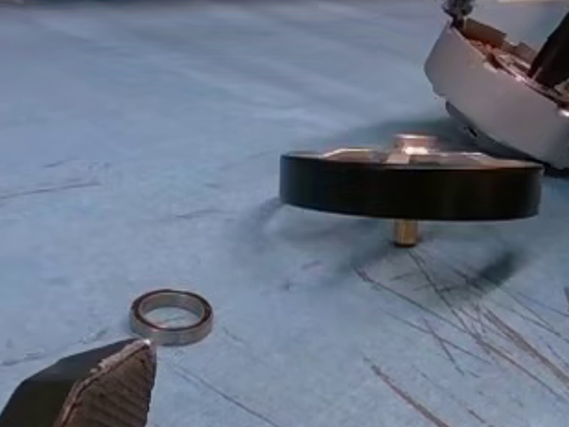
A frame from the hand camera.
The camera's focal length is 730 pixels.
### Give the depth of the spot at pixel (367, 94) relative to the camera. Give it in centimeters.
Close to 41.0 cm.

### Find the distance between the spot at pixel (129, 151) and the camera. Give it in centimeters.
Depth: 28.6 cm.

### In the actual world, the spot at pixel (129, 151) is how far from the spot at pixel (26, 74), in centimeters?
Just about 11.1 cm.

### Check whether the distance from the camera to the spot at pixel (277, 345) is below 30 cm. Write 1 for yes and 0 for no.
1

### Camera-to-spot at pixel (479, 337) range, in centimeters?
I'd estimate 18.9 cm.

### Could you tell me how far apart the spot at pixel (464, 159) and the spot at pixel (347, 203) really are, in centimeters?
4.0 cm

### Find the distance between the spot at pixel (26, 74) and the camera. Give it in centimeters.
36.4 cm.

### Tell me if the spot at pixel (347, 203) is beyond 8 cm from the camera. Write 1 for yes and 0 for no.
1

